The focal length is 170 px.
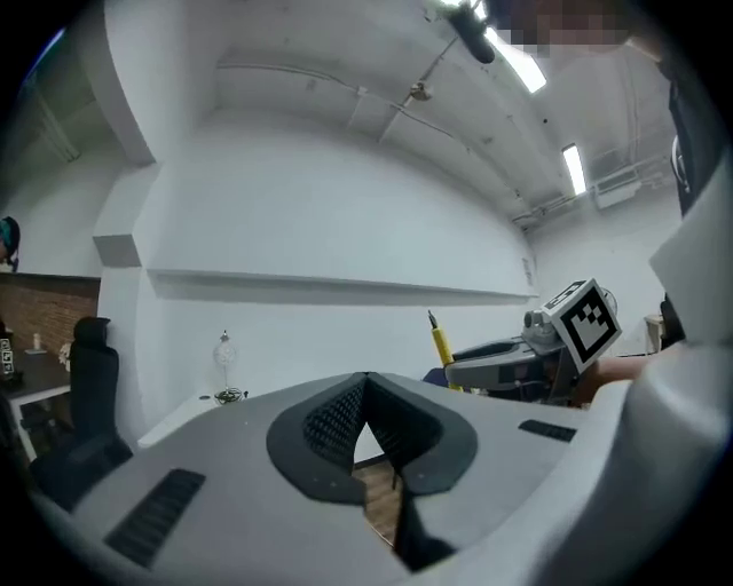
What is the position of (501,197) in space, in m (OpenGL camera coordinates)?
(2.020, 1.398, -2.007)

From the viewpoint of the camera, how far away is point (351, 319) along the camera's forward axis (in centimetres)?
111.9

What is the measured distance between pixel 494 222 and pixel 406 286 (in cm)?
196.0

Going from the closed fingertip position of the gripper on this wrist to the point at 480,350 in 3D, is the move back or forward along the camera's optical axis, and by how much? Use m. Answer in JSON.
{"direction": "forward", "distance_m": 0.093}

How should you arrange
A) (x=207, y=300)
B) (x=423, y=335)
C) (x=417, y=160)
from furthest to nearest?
1. (x=417, y=160)
2. (x=423, y=335)
3. (x=207, y=300)

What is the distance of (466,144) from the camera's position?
136.8cm

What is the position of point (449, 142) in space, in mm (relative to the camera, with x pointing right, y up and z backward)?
(874, 1552, -1369)

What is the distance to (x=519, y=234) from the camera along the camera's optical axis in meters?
2.498

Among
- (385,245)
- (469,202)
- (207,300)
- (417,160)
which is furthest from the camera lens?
(469,202)

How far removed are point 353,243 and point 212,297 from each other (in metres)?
0.905

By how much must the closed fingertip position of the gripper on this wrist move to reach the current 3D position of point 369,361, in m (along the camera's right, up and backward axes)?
(0.016, -0.425, -1.010)

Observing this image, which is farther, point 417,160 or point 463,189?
point 463,189

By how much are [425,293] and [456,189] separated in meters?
1.414

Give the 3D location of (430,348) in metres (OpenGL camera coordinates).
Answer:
(0.533, -0.482, -1.346)

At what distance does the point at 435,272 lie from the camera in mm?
1301

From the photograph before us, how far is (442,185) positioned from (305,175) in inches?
57.51

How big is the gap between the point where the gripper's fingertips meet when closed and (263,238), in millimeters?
982

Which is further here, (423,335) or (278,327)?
(423,335)

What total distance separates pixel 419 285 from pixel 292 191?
1.063 metres

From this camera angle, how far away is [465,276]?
4.804ft

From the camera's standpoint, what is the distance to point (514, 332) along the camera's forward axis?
80.84 inches

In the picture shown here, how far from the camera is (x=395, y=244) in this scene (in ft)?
3.900

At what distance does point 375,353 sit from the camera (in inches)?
45.13

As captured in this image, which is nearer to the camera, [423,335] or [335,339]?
[335,339]

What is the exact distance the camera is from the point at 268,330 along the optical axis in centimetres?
90.6

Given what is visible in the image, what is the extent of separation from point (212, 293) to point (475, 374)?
119.3 cm

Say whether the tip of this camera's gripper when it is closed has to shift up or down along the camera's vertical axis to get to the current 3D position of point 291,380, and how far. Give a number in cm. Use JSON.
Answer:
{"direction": "down", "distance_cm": 47.8}
